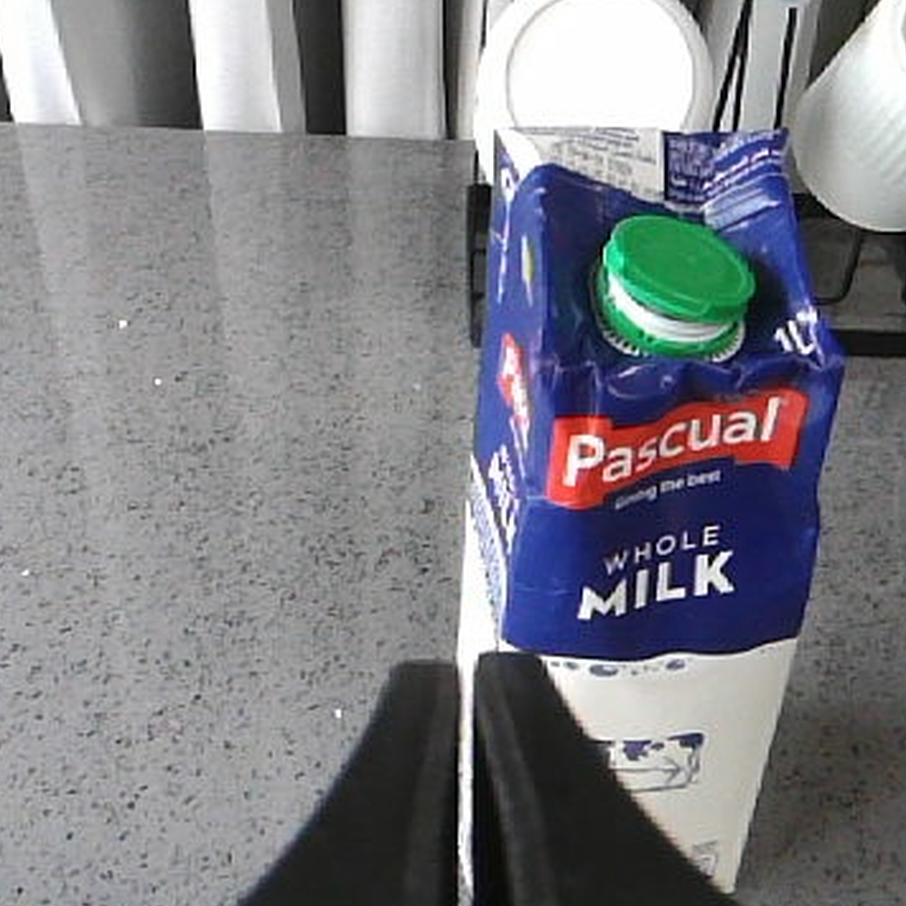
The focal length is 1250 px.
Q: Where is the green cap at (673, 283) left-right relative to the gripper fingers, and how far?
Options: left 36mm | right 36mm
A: right 36mm
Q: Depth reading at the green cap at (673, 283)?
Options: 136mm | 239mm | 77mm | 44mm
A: 239mm
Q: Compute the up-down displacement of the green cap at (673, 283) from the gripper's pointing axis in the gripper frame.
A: up 13mm
